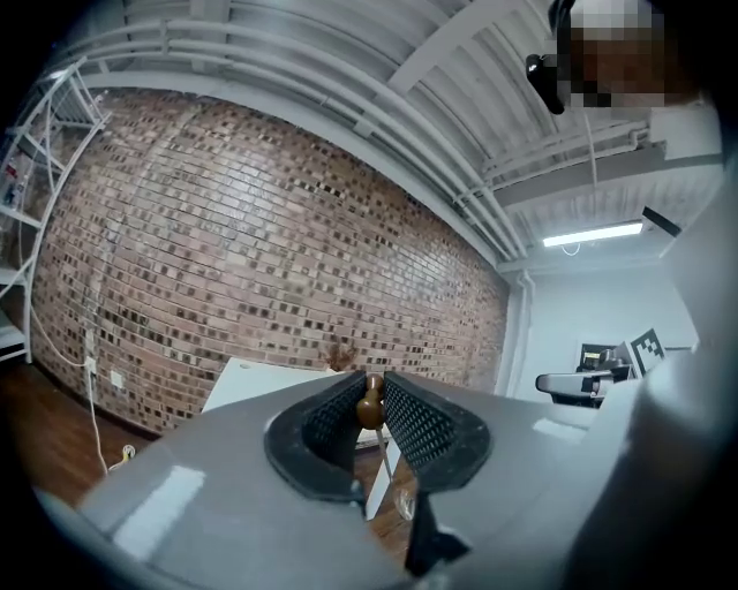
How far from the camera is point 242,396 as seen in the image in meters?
0.50

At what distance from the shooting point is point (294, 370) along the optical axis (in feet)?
3.01

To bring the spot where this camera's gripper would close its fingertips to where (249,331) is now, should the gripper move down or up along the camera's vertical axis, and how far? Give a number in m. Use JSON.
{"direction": "down", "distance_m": 0.165}

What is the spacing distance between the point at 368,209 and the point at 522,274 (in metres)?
2.63

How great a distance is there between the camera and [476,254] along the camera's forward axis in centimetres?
214.8

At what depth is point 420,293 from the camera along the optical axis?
1.52m

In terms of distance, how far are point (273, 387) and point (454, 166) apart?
6.858 ft

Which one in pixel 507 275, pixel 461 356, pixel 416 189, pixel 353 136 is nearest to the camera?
pixel 353 136

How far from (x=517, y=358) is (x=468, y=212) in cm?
248.6

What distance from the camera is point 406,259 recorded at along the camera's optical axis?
1.44 meters

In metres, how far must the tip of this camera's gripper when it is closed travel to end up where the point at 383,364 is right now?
1.29

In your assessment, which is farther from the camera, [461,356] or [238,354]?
[461,356]

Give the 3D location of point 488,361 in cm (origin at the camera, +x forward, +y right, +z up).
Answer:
(235.9, 186.9, -111.1)

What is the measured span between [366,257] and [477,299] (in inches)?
68.50

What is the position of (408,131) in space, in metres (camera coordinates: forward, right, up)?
(0.994, 0.277, 1.176)

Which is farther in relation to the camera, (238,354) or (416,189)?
(416,189)

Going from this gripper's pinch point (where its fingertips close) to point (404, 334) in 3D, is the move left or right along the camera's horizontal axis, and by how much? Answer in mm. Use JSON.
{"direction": "right", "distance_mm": 268}

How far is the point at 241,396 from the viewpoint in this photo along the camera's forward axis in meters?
0.50

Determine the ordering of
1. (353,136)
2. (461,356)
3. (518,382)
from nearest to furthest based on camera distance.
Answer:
(353,136) → (461,356) → (518,382)

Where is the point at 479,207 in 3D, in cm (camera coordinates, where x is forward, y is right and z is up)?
(154.8, 113.2, 88.0)

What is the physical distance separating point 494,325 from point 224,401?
3208 mm

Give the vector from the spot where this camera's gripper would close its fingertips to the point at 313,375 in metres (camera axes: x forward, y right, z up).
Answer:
(0.826, -0.347, -0.437)

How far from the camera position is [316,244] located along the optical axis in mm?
1048

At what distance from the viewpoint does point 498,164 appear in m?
1.26

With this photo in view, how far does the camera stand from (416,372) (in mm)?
1484

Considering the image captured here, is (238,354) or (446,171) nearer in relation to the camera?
(238,354)

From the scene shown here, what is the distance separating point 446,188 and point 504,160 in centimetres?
70.8
